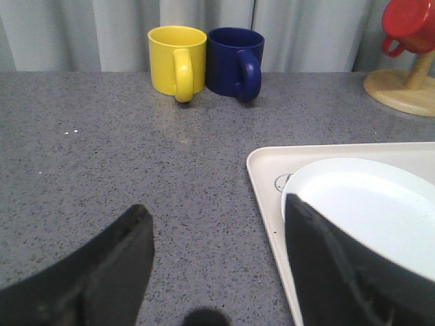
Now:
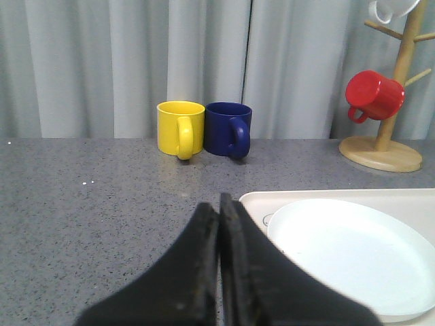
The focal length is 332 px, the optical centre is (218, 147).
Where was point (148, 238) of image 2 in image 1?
hidden
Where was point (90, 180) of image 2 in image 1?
[72, 128]
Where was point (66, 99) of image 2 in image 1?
[39, 23]
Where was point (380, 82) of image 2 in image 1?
[430, 5]
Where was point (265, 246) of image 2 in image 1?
on the gripper
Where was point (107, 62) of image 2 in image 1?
out of view
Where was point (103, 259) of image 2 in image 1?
[88, 234]
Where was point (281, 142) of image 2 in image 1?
[296, 77]
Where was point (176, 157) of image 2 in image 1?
[173, 98]
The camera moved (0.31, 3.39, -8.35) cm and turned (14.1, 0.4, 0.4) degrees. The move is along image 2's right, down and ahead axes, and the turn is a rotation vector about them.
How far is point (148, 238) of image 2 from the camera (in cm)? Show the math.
Match in image 1: hidden, so can't triangulate
Depth ≈ 39.5 cm
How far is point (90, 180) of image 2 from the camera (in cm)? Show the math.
Match in image 1: (72, 128)
Lens distortion: small
With the camera's turn undone = (72, 128) rotated by (-14.1, -0.4, -0.4) degrees = (67, 212)
Shift in y = 212 - 180 = 32 px
Pixels from centre = 212 - 147 = 65 px
Depth = (focal length · move down - pixels from centre · move ahead) / shift = (332 · 3.39 - 65 · (-8.35)) / 32 = (1125.48 - (-542.75)) / 32 = 1668.23 / 32 = 52.1 cm
